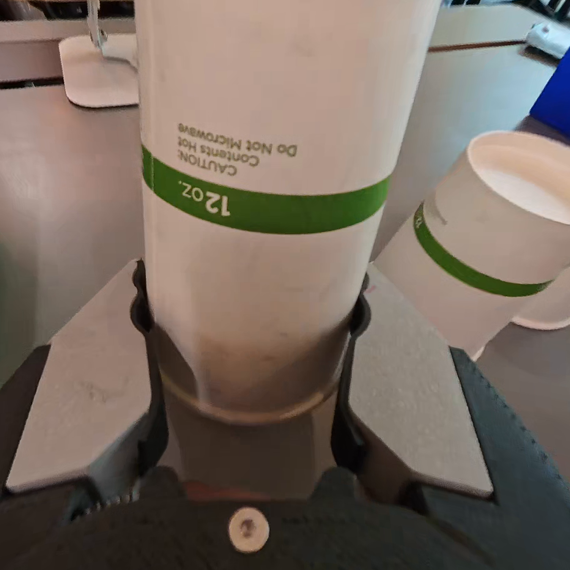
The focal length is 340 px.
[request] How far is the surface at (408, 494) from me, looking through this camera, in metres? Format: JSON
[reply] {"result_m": 0.06}
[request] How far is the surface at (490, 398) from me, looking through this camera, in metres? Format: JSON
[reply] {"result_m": 0.08}
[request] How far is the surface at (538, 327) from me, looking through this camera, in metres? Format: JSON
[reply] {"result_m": 0.25}
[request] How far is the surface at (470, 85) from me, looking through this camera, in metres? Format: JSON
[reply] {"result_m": 0.48}
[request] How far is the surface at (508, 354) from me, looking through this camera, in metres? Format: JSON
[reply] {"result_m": 0.23}
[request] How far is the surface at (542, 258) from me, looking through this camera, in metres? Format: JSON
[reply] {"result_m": 0.15}
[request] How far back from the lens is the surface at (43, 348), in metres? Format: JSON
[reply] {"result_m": 0.08}
